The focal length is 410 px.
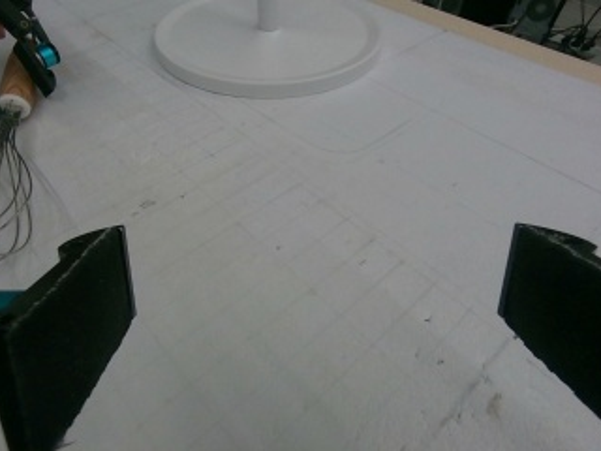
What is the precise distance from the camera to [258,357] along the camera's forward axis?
0.566ft

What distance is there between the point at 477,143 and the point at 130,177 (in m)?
0.229

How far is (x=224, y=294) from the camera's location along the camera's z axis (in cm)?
19.3

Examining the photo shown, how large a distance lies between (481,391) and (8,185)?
27.6 centimetres

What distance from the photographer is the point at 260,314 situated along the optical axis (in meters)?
0.187

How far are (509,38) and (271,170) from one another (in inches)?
11.58

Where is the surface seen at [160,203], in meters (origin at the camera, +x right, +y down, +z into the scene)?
(-0.081, -0.012, 0.231)

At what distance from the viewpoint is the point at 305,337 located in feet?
0.593

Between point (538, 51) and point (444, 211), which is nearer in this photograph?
point (444, 211)

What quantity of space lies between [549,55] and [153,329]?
1.309 ft

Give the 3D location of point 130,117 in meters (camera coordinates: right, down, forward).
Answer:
(-0.124, -0.079, 0.289)

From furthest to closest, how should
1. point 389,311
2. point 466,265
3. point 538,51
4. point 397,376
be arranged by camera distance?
1. point 538,51
2. point 466,265
3. point 389,311
4. point 397,376

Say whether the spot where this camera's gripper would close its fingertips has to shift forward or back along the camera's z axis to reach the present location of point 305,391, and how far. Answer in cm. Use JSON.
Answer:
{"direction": "forward", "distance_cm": 5.2}

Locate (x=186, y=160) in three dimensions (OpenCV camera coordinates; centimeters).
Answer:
(-7.4, -4.2, 25.9)

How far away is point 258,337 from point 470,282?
107 mm

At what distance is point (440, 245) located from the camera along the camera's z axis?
0.722ft

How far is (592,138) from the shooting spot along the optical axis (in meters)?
0.292

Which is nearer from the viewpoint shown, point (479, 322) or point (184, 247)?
point (479, 322)

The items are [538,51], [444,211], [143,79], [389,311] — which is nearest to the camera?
[389,311]

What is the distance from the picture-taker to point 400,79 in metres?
0.337

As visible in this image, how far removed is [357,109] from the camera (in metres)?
0.305

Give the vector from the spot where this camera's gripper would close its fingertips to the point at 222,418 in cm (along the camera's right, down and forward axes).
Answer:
(-3.1, 6.8, 4.3)

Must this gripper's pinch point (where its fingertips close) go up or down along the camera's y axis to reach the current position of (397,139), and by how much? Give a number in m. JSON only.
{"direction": "up", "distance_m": 0.064}

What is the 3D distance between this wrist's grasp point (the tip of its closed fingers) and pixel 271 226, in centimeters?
11.3

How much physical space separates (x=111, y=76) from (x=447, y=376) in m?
0.326

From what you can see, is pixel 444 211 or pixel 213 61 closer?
pixel 444 211

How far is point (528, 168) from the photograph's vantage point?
267 millimetres
